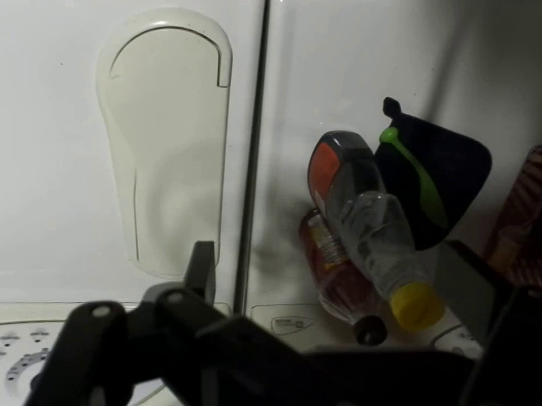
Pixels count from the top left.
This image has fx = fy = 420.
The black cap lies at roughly 39.5 cm from the camera.
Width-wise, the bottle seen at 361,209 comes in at 6.3 cm.
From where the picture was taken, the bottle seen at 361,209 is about 37.3 cm away.
